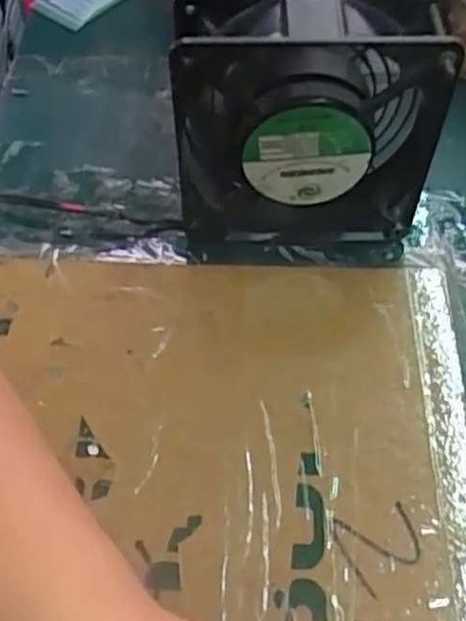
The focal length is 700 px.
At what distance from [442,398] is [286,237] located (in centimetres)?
11.8

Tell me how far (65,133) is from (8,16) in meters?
0.413

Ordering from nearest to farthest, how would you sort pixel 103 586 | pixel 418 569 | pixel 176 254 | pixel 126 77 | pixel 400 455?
pixel 103 586
pixel 418 569
pixel 400 455
pixel 176 254
pixel 126 77

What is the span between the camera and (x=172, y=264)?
36.7 cm

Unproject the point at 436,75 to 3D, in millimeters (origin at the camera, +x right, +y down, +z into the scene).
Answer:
(83, -96, 290)

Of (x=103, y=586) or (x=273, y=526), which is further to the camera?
(x=273, y=526)

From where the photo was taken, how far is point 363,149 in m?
0.323

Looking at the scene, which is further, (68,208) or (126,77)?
(126,77)

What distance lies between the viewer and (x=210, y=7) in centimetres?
30.8

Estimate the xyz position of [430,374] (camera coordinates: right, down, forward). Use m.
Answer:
(0.092, 0.030, 0.323)

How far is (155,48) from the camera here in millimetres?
479

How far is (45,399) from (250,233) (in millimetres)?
136

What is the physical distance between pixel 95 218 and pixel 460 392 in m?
0.208

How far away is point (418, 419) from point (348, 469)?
0.040 meters

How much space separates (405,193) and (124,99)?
195 millimetres

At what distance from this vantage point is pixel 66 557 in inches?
7.83

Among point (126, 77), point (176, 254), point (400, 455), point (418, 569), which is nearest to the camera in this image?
point (418, 569)

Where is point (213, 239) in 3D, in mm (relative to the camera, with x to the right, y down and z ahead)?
(-11, -38, 372)

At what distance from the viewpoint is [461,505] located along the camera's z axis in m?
0.290

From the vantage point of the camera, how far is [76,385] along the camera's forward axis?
324 millimetres

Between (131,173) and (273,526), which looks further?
(131,173)

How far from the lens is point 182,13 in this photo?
1.028 feet

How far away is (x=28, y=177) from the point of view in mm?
409
